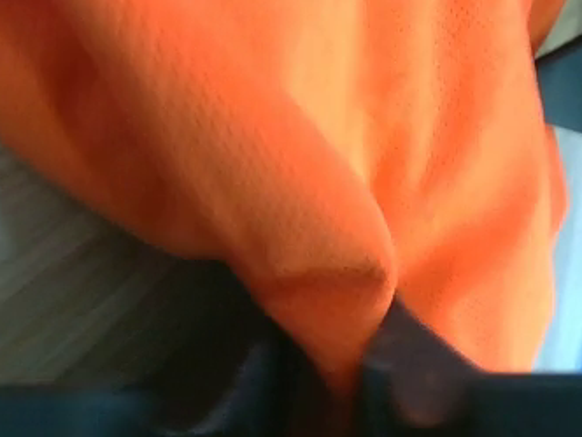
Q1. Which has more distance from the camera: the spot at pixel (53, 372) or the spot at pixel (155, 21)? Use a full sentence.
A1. Of the spot at pixel (155, 21) and the spot at pixel (53, 372), the one farther from the camera is the spot at pixel (53, 372).

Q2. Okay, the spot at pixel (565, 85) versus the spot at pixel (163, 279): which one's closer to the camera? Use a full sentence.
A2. Depth-wise, of the spot at pixel (565, 85) and the spot at pixel (163, 279), the nearer is the spot at pixel (163, 279).

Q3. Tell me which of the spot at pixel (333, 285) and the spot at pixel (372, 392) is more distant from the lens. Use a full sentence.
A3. Of the spot at pixel (333, 285) and the spot at pixel (372, 392), the more distant from the viewpoint is the spot at pixel (333, 285).

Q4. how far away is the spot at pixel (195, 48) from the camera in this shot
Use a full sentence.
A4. From the lens, the spot at pixel (195, 48) is about 3.4 inches away.

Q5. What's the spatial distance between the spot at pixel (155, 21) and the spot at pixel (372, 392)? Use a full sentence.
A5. In the real scene, the spot at pixel (155, 21) and the spot at pixel (372, 392) are separated by 2.0 inches, point to point.

